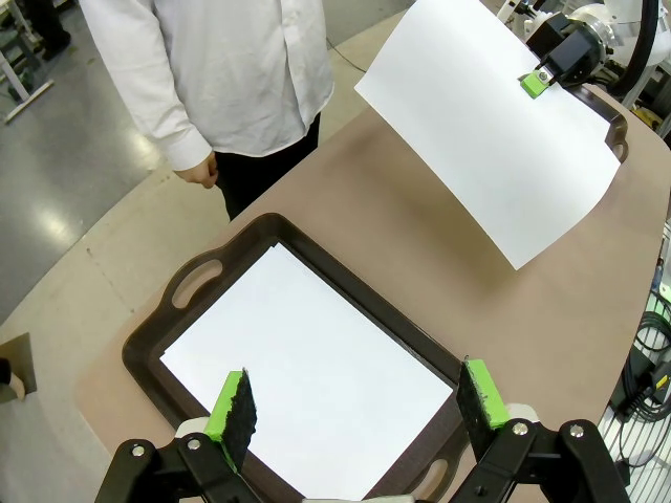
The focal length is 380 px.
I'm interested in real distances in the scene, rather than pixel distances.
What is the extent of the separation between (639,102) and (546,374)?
2348mm

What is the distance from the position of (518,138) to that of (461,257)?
0.686 ft

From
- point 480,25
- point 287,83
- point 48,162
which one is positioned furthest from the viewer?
point 48,162

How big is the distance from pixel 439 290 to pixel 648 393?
51.6 cm

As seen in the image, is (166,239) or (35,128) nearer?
(166,239)

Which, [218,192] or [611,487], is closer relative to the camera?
[611,487]

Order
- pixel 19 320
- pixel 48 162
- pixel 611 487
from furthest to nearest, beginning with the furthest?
pixel 48 162
pixel 19 320
pixel 611 487

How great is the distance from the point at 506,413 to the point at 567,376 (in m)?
0.45

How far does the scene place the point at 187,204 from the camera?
152.9 centimetres

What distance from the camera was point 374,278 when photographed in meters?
0.50

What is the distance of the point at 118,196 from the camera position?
1.54m

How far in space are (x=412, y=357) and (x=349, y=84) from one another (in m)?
1.77

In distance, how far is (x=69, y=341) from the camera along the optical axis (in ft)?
4.12

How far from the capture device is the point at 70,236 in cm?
145.4

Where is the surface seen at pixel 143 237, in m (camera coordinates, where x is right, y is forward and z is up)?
(-0.800, 1.460, 0.079)

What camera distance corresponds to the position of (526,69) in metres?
0.33

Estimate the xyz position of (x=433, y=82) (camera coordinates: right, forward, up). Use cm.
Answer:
(10.8, 36.9, 18.7)

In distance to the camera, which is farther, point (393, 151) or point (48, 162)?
point (48, 162)

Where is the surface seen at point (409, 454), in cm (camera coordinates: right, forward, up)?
(8.9, 39.8, -23.3)

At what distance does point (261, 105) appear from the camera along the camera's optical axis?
0.62 m

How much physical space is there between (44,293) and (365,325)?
5.196 ft

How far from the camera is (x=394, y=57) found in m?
0.38

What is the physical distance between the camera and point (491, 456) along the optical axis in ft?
0.26
